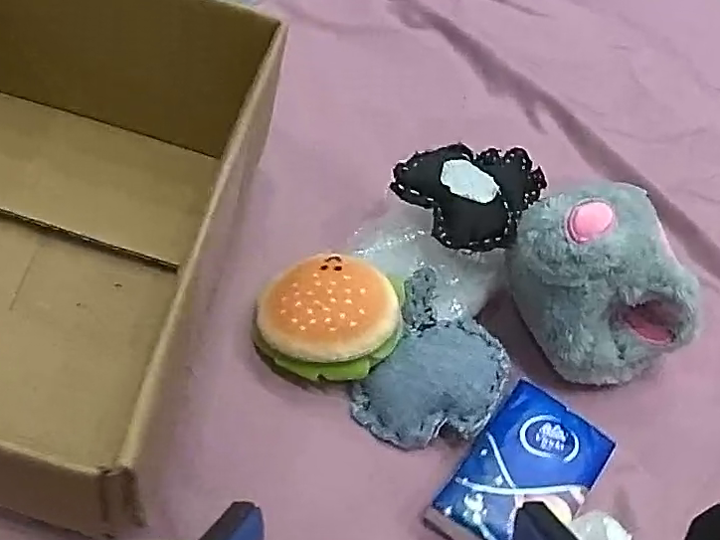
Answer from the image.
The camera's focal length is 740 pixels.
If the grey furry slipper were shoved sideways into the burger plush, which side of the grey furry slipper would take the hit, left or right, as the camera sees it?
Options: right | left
left
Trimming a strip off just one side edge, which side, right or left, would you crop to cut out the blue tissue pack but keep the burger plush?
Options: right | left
right
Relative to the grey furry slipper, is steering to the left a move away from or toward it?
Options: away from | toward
away from
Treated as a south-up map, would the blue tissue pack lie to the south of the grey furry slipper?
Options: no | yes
no
